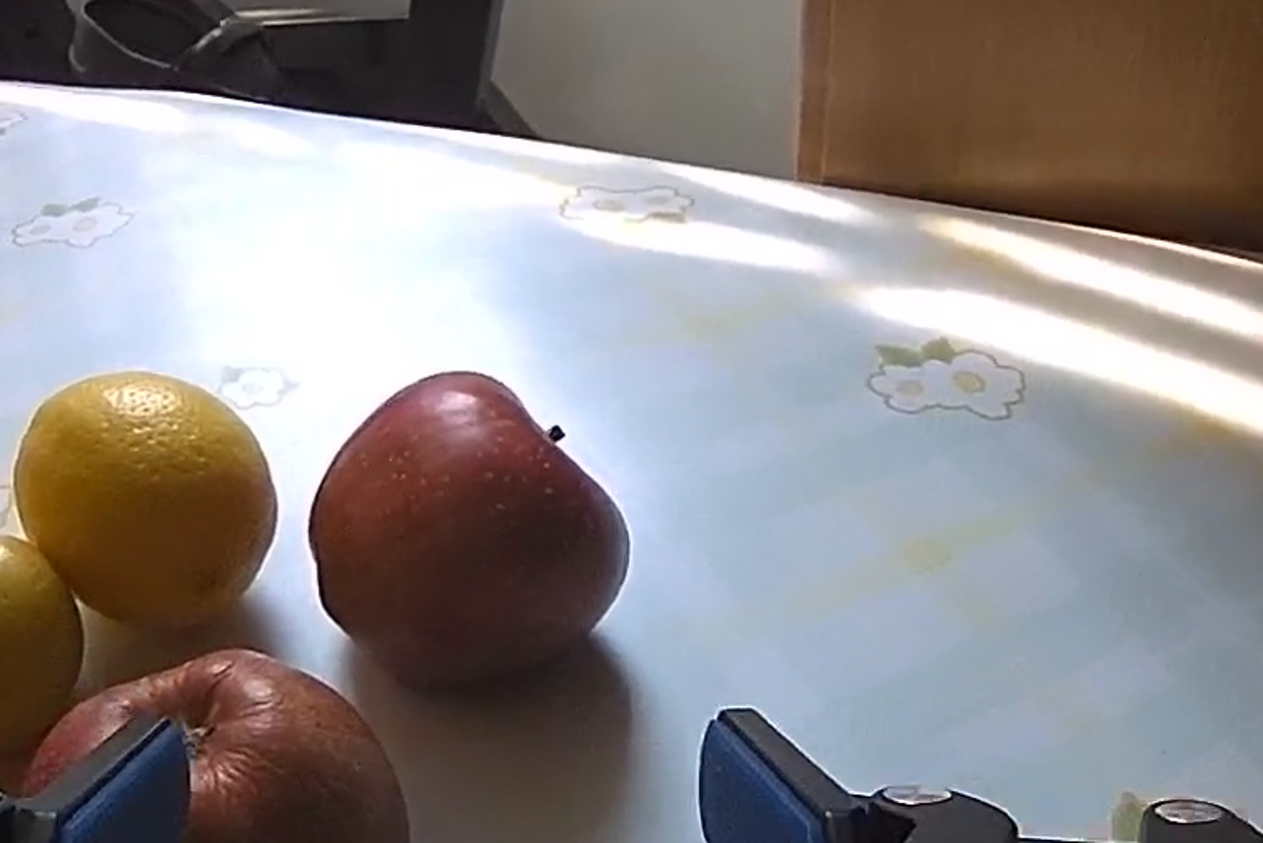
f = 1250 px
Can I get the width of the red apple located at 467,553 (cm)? 6.0 cm
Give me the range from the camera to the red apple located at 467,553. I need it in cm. 22.8 cm
